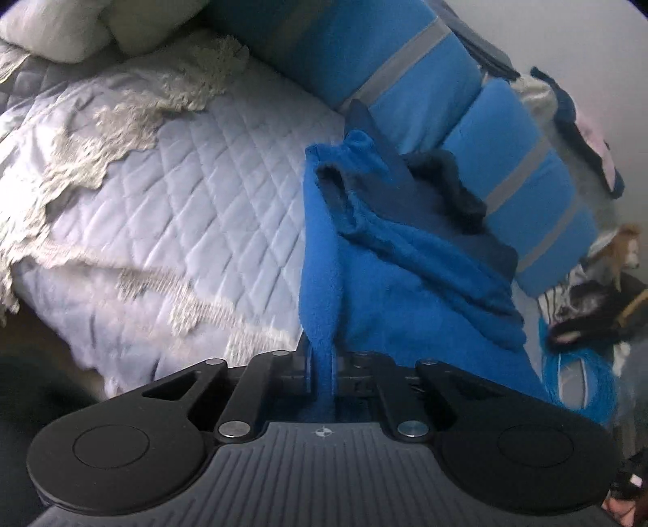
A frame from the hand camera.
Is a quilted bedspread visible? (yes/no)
Yes
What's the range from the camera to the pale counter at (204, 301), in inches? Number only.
No pale counter in this image
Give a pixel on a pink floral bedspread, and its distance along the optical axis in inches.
Pink floral bedspread not found
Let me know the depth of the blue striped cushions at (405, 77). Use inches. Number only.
18.9
